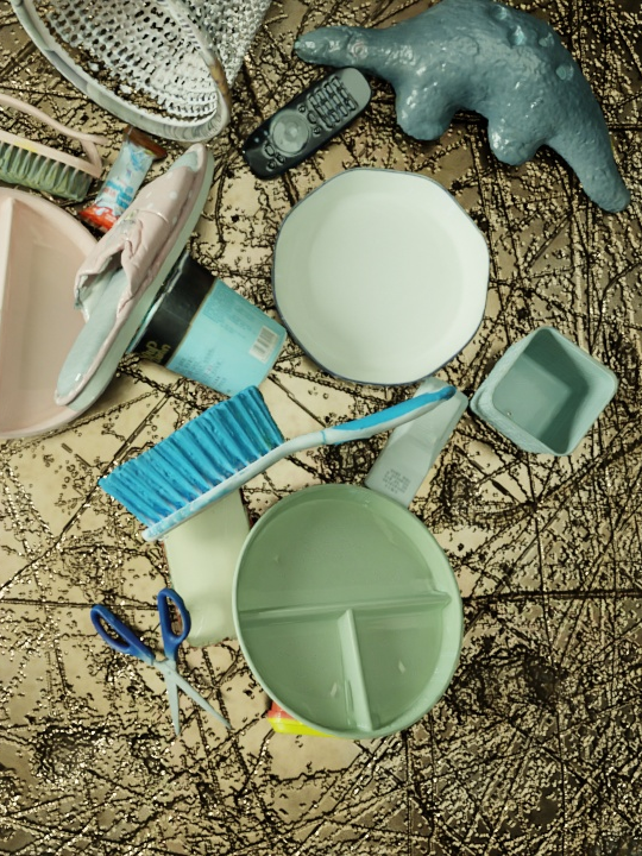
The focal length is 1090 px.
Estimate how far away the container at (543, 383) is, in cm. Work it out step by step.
Endpoints: (581, 348), (511, 441)
Actual size ~ 10.7 cm
Size in pixels = sqrt((581 - 511)**2 + (441 - 348)**2) = 116 px
Distance from the camera = focal length * actual size / size in pixels = 1090 * 10.7 / 116 = 100.5 cm
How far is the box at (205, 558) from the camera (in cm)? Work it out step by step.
Endpoints: (200, 511), (231, 638)
Actual size ~ 12.0 cm
Size in pixels = sqrt((231 - 200)**2 + (638 - 511)**2) = 131 px
Distance from the camera = focal length * actual size / size in pixels = 1090 * 12.0 / 131 = 99.8 cm
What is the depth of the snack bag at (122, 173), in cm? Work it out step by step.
Endpoints: (150, 136), (95, 229)
Actual size ~ 10.2 cm
Size in pixels = sqrt((150 - 95)**2 + (229 - 136)**2) = 108 px
Distance from the camera = focal length * actual size / size in pixels = 1090 * 10.2 / 108 = 102.9 cm
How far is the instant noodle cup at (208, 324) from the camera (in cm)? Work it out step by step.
Endpoints: (155, 301), (272, 367)
Actual size ~ 12.2 cm
Size in pixels = sqrt((272 - 155)**2 + (367 - 301)**2) = 134 px
Distance from the camera = focal length * actual size / size in pixels = 1090 * 12.2 / 134 = 99.2 cm
